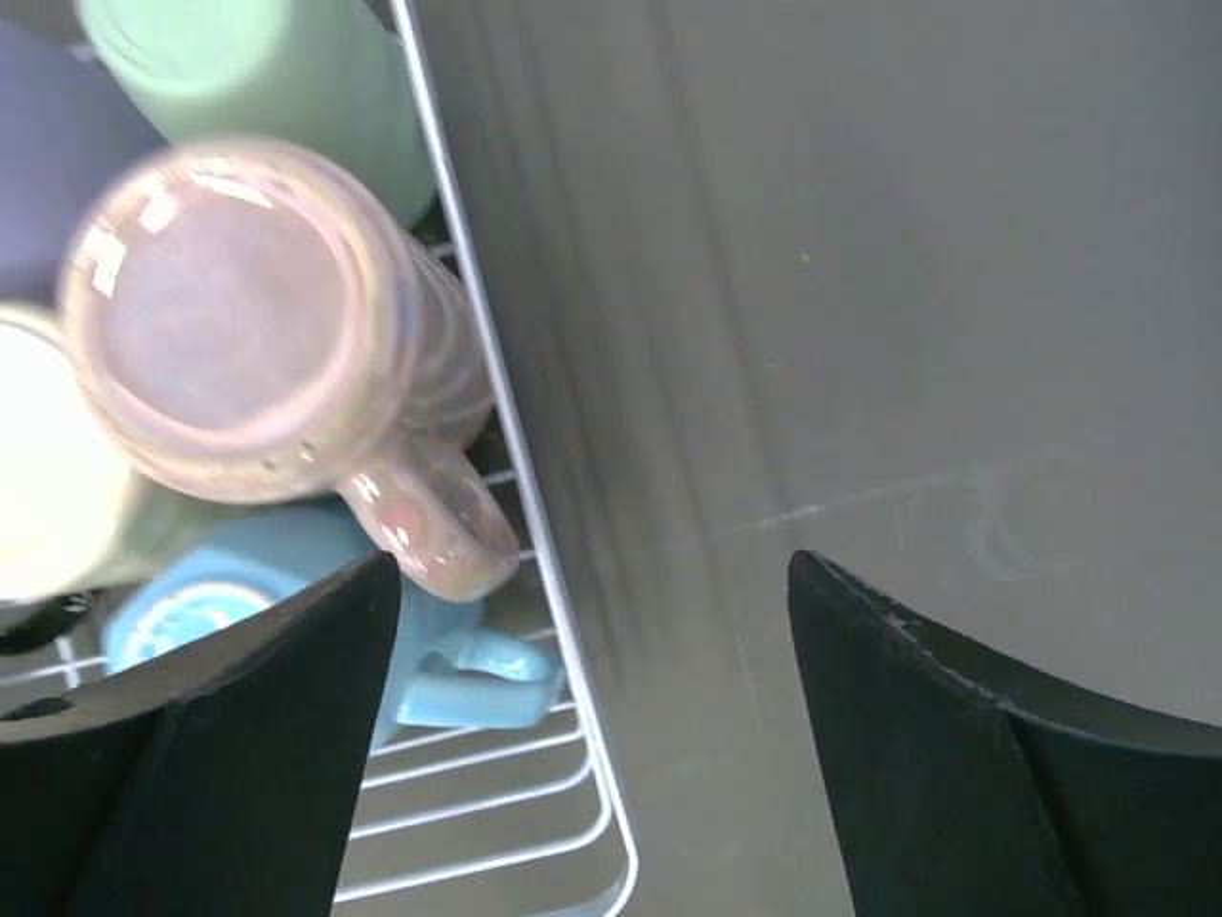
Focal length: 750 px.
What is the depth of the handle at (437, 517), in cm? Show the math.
Physical size ~ 4.8 cm
Edges: (380, 453), (498, 586)
Size in the image = sqrt((498 - 380)**2 + (586 - 453)**2) = 178 px
Depth = focal length * physical size / size in the image = 750 * 4.8 / 178 = 20.2 cm
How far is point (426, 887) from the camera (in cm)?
31.3
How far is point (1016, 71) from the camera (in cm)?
28.5
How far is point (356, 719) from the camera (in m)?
0.123
